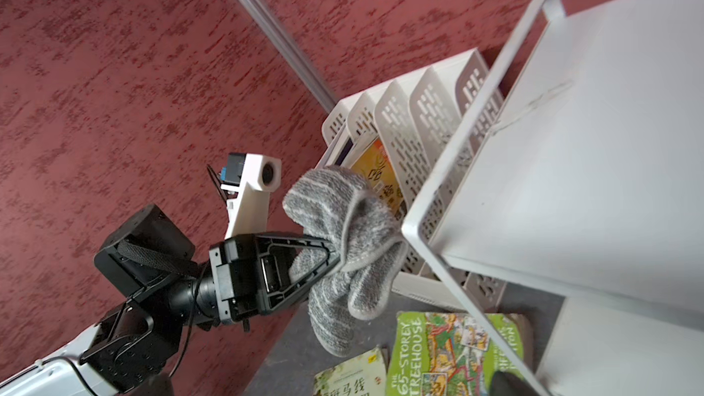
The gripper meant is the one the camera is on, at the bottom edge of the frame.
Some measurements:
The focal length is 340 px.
| claw tip to the cloth at pixel <346, 240> distance | 6.7 in. |
